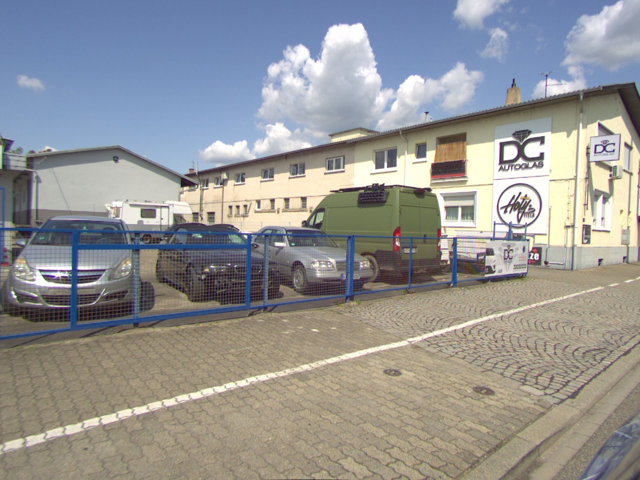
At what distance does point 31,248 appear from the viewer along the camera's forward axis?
564cm

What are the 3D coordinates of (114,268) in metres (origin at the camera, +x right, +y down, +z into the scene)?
(-2.88, 0.39, 5.47)

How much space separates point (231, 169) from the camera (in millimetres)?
38888

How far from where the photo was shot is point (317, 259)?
8.26m

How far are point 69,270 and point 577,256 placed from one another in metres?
18.6

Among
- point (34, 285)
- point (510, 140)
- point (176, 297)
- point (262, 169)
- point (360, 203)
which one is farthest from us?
point (262, 169)

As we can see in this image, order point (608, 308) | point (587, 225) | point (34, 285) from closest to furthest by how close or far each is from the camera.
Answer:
point (34, 285) → point (608, 308) → point (587, 225)

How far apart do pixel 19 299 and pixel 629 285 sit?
15.3m

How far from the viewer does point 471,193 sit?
68.4 feet

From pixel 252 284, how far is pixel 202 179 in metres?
39.0

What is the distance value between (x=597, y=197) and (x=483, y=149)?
17.3 feet

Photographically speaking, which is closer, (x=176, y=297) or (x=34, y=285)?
(x=34, y=285)

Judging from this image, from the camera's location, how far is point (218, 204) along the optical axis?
40827 millimetres

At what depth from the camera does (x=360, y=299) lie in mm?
8001

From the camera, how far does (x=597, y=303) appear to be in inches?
342

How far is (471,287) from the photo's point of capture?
34.6 feet

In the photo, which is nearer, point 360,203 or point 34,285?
point 34,285

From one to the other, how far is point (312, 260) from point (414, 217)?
3.57 meters

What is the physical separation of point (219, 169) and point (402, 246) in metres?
32.7

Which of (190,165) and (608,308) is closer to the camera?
(608,308)

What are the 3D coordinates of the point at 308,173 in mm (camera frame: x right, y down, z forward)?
(-936, -4917, 30277)

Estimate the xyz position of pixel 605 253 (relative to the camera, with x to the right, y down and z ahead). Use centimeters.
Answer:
(1332, 59, 1895)

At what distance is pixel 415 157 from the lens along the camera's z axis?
23.2 meters
